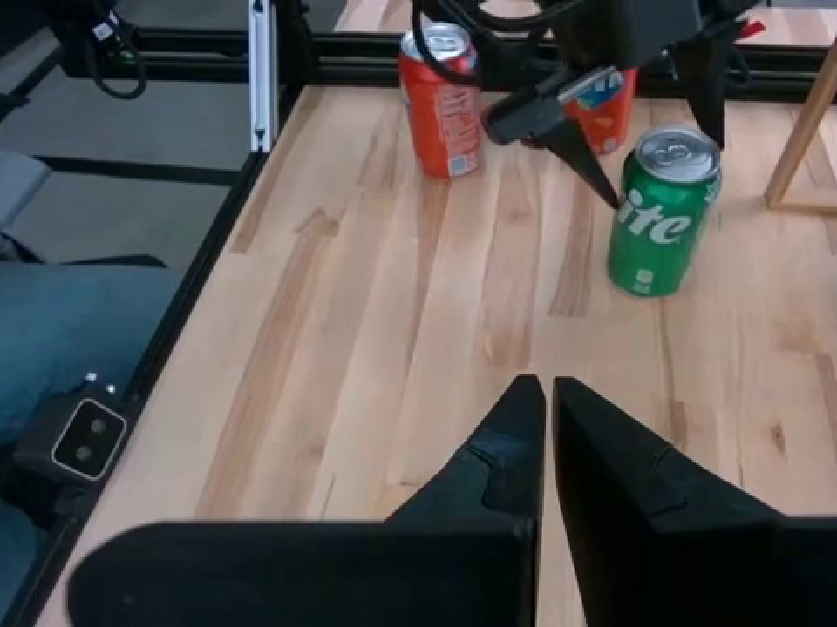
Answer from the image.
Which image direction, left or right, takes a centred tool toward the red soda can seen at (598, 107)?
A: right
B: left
A
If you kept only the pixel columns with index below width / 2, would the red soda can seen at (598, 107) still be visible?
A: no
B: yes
A
